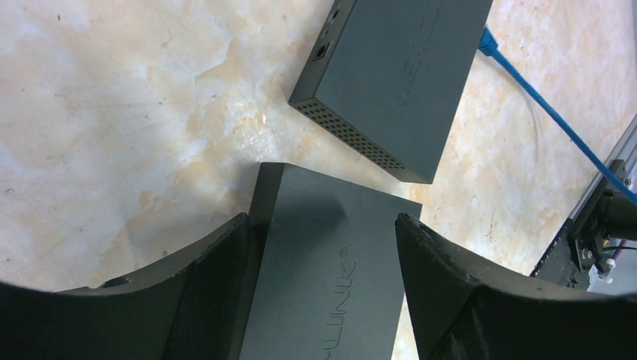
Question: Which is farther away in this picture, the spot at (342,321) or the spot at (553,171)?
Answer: The spot at (553,171) is the farther one.

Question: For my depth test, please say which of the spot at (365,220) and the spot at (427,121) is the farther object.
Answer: The spot at (427,121) is more distant.

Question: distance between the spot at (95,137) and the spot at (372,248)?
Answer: They're about 13.5 centimetres apart.

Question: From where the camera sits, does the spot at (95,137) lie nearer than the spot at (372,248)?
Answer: Yes.

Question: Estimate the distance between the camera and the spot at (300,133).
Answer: Looks like 17.6 centimetres.

